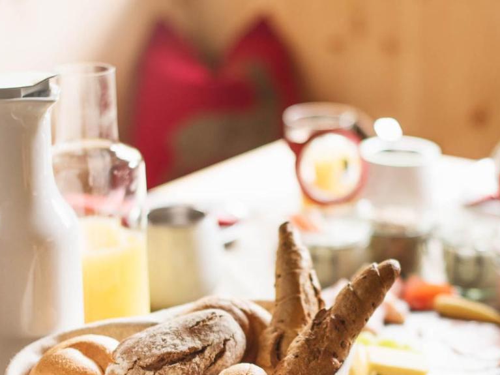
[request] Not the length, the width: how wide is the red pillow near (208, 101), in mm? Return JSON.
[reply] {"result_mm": 347}
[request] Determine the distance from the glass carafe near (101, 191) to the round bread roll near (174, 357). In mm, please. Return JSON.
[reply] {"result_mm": 274}
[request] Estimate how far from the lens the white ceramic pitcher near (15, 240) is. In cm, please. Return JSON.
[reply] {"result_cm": 92.2}
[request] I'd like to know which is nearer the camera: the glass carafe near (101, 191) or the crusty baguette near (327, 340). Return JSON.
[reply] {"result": "crusty baguette"}
